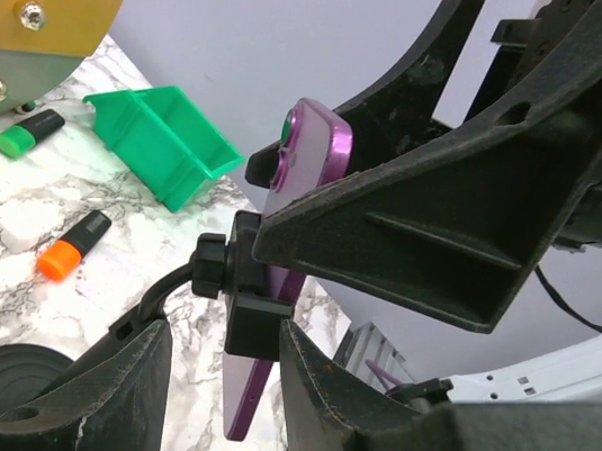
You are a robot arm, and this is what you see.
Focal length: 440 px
Q: After img = np.flipud(img), which side of the orange highlighter seen at (63, 258) is the phone on, left or right?
A: right
Q: Which way would a fan aimed from the orange highlighter seen at (63, 258) at the phone push the air, right or left as seen by the camera?
A: right
Q: In top-left-origin pixel coordinates, would checking whether the y of the green highlighter seen at (15, 141) exceeds the y of the orange highlighter seen at (63, 258) return true?
A: no
Q: Would tapping the green highlighter seen at (15, 141) from the right move it closer to the middle of the image?
A: no
Q: If a banner gradually covered the image from the bottom up, which of the phone or the orange highlighter seen at (63, 258) would be hidden first?
A: the orange highlighter
